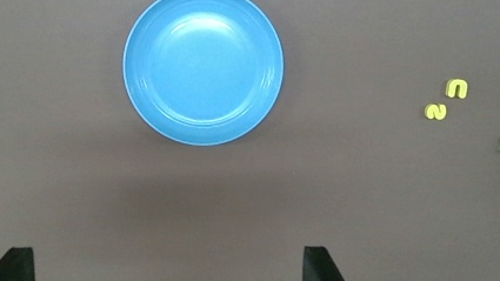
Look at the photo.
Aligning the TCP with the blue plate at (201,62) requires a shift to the right.
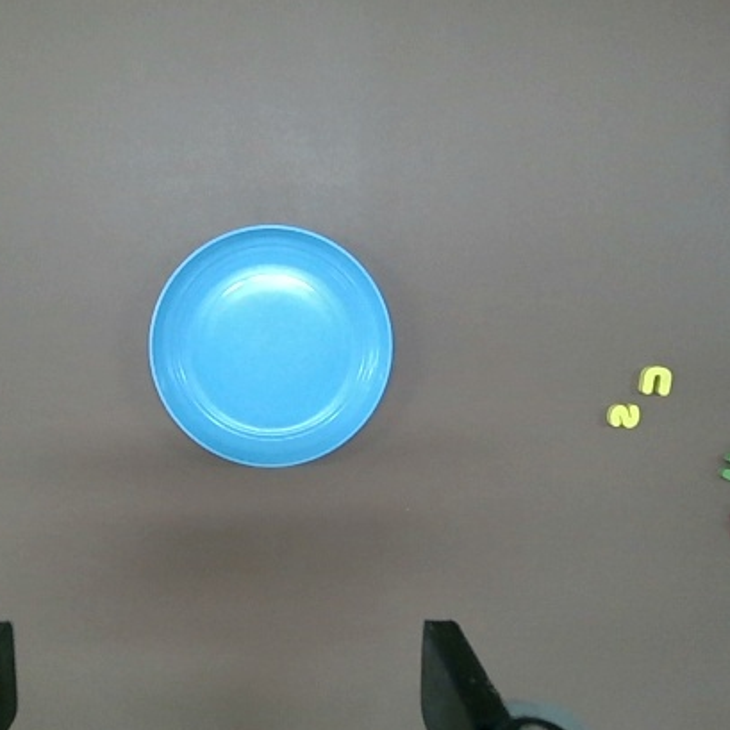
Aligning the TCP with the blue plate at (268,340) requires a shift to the right.
